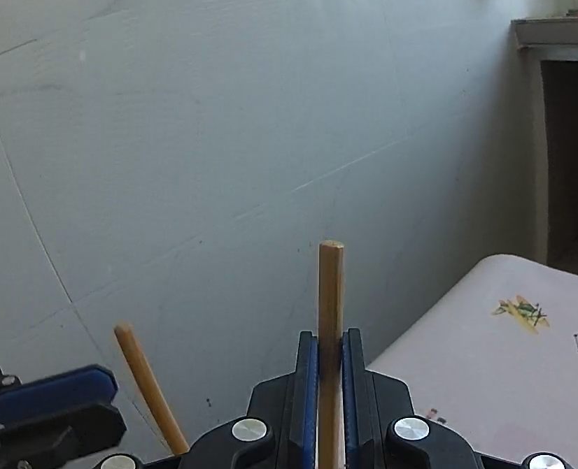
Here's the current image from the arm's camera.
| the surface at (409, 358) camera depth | 426 mm |
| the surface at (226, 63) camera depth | 529 mm |
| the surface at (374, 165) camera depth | 716 mm |
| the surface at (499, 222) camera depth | 1010 mm |
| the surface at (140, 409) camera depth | 555 mm |
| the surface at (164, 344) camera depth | 562 mm |
